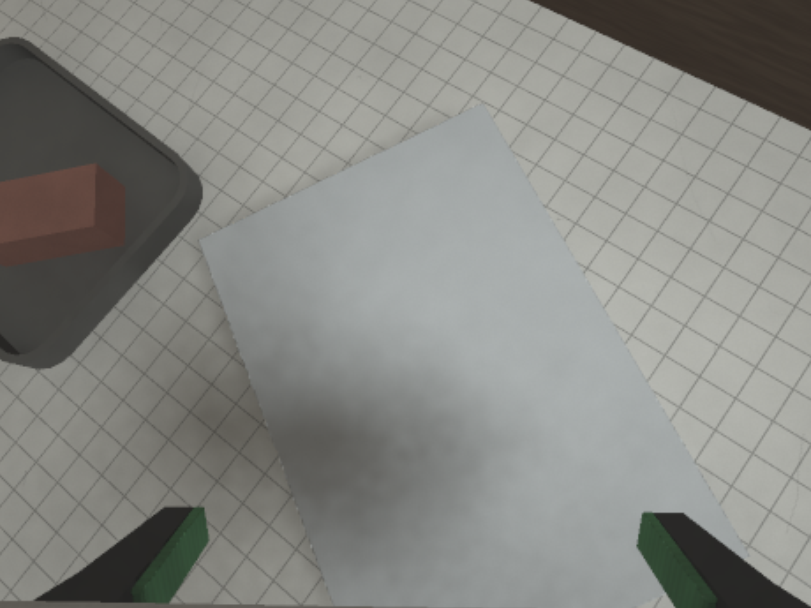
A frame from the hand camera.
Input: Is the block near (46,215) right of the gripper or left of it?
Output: left
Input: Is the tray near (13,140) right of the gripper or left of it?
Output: left
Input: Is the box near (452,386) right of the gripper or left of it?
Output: right
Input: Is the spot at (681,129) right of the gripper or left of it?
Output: right
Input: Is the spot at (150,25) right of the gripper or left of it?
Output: left
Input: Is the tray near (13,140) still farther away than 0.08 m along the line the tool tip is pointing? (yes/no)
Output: yes
